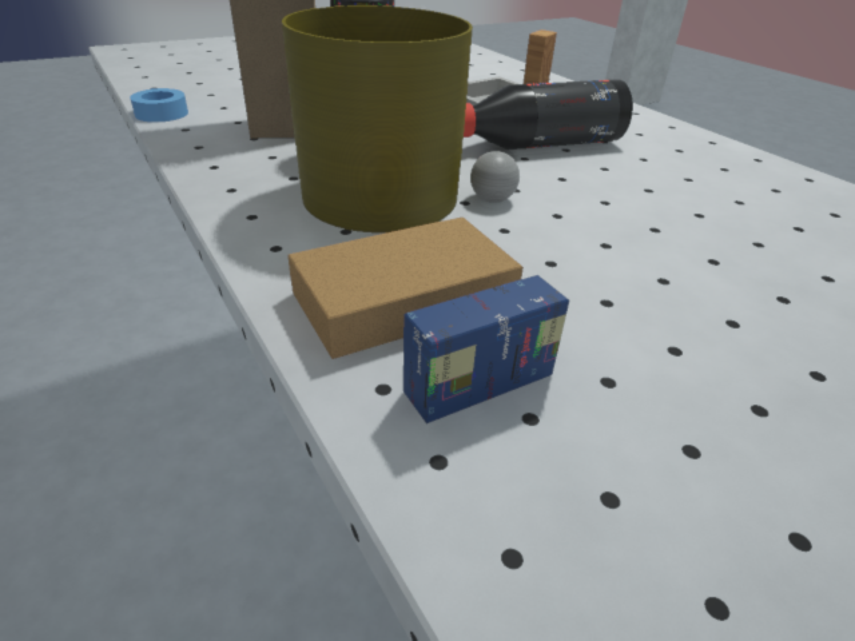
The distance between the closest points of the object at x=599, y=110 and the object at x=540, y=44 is 10.6 cm.
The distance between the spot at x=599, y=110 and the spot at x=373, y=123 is 27.3 cm.
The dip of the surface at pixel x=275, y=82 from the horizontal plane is 90 deg.
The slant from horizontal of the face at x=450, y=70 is 90 deg.
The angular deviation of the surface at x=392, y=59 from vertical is 0 deg.
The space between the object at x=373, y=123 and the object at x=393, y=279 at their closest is 4.2 cm.
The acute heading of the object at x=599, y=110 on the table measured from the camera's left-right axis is 18 deg.
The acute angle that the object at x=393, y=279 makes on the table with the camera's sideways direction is 28 deg.
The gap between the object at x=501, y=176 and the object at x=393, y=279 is 7.1 cm.
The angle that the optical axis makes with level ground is 37 deg.
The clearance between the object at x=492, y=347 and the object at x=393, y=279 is 3.6 cm.
